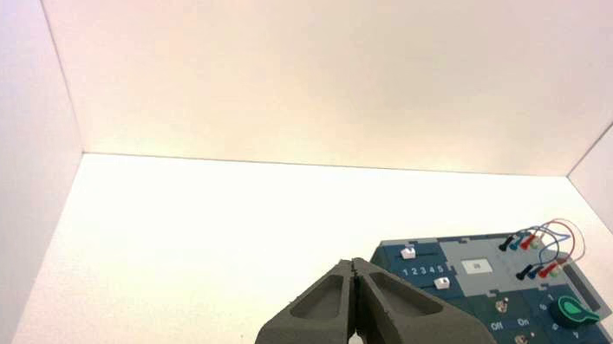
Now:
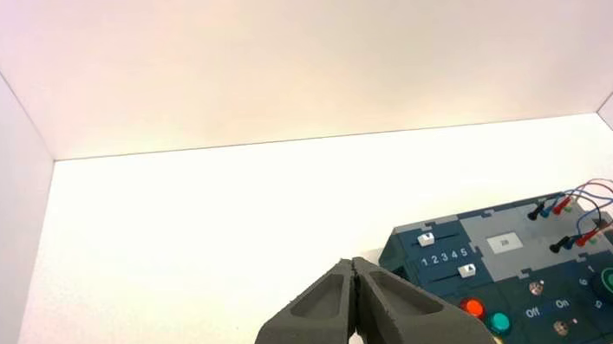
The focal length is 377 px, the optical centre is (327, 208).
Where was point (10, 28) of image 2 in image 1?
[81, 33]
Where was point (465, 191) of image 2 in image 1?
[446, 226]
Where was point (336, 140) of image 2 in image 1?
[336, 169]
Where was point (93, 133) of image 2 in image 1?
[123, 132]
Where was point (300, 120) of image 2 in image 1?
[307, 146]
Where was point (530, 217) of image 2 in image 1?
[500, 248]
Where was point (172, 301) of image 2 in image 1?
[173, 285]
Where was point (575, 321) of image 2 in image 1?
[533, 337]
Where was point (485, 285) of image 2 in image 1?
[457, 298]
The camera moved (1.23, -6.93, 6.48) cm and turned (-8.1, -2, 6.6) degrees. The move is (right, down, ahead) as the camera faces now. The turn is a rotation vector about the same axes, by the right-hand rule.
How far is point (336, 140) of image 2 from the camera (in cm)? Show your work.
In image 1: (336, 169)
Lens distortion: small
Without the rotation = (336, 169) rotated by (8.1, 2, -6.6) degrees = (342, 112)
Disparity in y = 112 - 140 = -28 px
Pixels from centre = 112 - 208 = -96 px
Depth = (focal length × move down - pixels from centre × move ahead) / disparity = (377 × (-6.93) - (-96) × 6.48) / (-28) = (-2612.61 - (-622.08)) / (-28) = -1990.53 / (-28) = 71.1 cm
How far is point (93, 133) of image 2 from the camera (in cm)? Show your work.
In image 1: (123, 132)
Lens distortion: small
Without the rotation = (123, 132) rotated by (8.1, 2, -6.6) degrees = (122, 101)
Disparity in y = 101 - 133 = -32 px
Pixels from centre = 101 - 208 = -107 px
Depth = (focal length × move down - pixels from centre × move ahead) / disparity = (377 × (-6.93) - (-107) × 6.48) / (-32) = (-2612.61 - (-693.36)) / (-32) = -1919.25 / (-32) = 60.0 cm
